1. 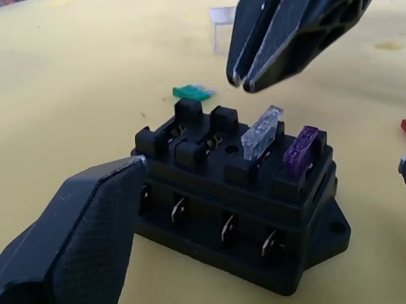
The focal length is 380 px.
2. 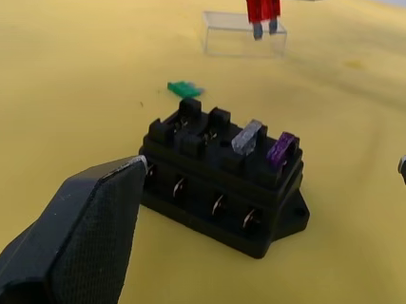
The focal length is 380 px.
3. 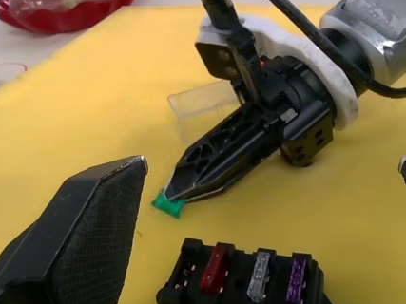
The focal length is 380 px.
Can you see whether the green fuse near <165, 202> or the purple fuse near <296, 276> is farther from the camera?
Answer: The green fuse is farther.
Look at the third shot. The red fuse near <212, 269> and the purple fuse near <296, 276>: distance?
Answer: Just about 1.3 inches.
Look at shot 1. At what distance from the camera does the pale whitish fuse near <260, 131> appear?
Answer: 4.6 inches from the camera.
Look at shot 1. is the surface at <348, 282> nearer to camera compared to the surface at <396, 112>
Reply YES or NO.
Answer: YES
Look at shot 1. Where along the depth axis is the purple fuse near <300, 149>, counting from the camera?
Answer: Depth: 4.3 inches.
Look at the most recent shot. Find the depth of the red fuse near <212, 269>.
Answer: It's roughly 6.0 inches from the lens.
